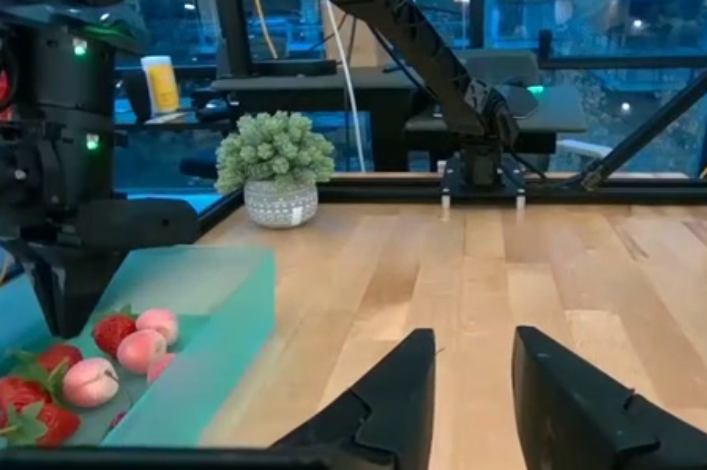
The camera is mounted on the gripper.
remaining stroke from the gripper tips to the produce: 20.4 cm
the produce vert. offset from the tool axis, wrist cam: 13.6 cm down
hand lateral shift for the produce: 25.2 cm left
